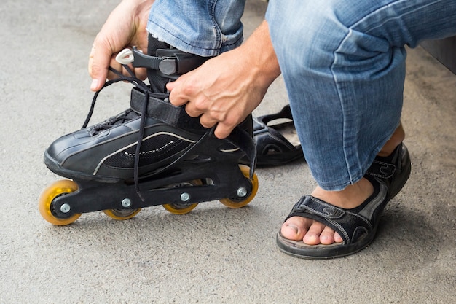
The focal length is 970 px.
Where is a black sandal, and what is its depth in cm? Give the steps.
Pixel: (353, 218)
Opposite edges: (295, 256), (410, 164)
Size in pixels = √((410 − 295)² + (256 − 164)²) = 147 px
True size ≈ 20.1 cm
Distance = focal length × true size / size in pixels = 970 × 20.1 / 147 = 132.6 cm
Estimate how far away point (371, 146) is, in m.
1.23
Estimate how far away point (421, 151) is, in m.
1.57
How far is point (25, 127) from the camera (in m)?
1.65
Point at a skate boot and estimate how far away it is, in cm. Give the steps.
Pixel: (148, 152)
Opposite edges: (43, 192), (250, 128)
Size in pixels = √((250 − 43)² + (192 − 128)²) = 217 px
True size ≈ 29.9 cm
Distance = focal length × true size / size in pixels = 970 × 29.9 / 217 = 133.7 cm
